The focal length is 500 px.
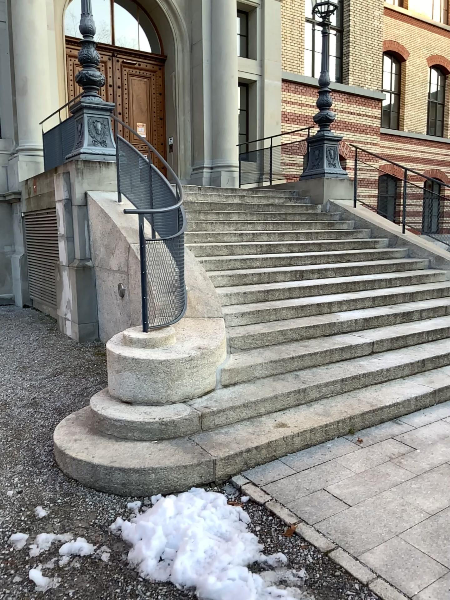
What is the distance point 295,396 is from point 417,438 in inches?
35.4

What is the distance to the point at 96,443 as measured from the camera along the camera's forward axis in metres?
3.13

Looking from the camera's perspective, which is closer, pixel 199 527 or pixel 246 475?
pixel 199 527

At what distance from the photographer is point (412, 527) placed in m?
2.54

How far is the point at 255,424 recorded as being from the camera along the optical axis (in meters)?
3.40

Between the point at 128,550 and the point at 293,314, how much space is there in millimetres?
2944

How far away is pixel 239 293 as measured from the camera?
4.97 m

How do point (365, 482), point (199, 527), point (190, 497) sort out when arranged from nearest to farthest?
1. point (199, 527)
2. point (190, 497)
3. point (365, 482)

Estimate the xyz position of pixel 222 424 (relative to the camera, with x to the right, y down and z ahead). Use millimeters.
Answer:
(-9, 888, 3367)

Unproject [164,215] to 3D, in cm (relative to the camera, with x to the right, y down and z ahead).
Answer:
(-46, -60, 381)

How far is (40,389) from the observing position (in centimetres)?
446

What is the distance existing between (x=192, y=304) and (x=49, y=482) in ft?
6.23

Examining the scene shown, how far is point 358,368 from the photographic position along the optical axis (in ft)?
14.0

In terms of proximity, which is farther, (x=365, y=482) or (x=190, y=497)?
(x=365, y=482)

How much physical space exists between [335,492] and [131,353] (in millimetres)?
1563

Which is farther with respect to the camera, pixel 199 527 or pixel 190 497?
pixel 190 497

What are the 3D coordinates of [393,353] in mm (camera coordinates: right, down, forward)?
(1573, 561, 4598)

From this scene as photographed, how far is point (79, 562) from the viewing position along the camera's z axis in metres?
2.30

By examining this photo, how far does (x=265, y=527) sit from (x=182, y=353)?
132 cm

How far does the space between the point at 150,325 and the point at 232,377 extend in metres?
0.76

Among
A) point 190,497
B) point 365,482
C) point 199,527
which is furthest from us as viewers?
point 365,482

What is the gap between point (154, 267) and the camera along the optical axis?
377 cm

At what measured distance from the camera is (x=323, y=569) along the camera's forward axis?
2.26 meters
